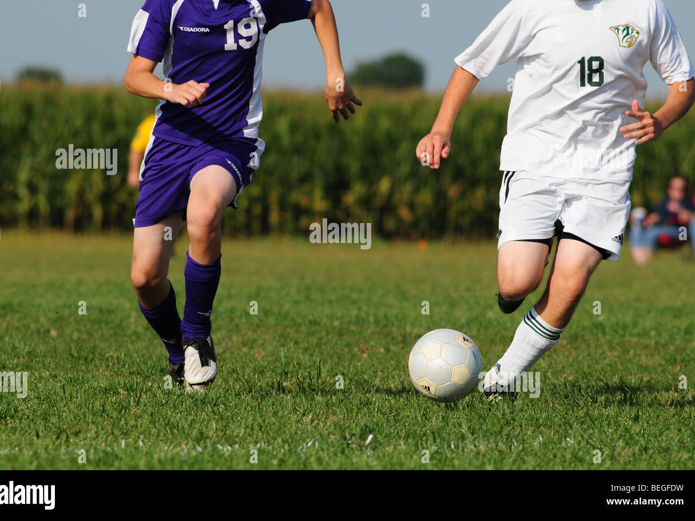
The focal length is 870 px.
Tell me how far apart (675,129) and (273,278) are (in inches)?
501

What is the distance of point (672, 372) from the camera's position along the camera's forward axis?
251 inches

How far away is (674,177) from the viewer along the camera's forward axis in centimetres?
2016

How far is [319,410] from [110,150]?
16381mm

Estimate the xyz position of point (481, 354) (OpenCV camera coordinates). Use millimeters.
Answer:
(1070, 747, 6954)

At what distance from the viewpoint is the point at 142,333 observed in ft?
24.9

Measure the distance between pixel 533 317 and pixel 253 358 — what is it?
93.3 inches

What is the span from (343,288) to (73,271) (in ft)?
14.1

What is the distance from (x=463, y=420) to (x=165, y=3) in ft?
9.52

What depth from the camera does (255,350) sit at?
274 inches

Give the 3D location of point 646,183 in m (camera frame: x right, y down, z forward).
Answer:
(7.07, -1.82, 20.73)

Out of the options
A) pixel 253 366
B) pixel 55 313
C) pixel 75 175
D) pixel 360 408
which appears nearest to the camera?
pixel 360 408

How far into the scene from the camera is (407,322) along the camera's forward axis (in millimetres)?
8388

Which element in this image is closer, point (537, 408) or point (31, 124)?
point (537, 408)

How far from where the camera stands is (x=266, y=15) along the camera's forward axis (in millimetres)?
5176

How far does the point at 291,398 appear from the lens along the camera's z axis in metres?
4.96

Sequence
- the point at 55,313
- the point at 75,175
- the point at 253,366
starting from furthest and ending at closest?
the point at 75,175
the point at 55,313
the point at 253,366

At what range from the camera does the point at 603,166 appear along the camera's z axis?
4.88 m

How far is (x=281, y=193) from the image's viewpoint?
20.3 meters

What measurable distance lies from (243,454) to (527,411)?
171 centimetres

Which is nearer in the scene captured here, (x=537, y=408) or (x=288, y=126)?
(x=537, y=408)

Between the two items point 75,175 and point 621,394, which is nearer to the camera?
point 621,394

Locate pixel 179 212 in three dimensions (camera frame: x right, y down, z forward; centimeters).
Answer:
(-100, -29, 520)
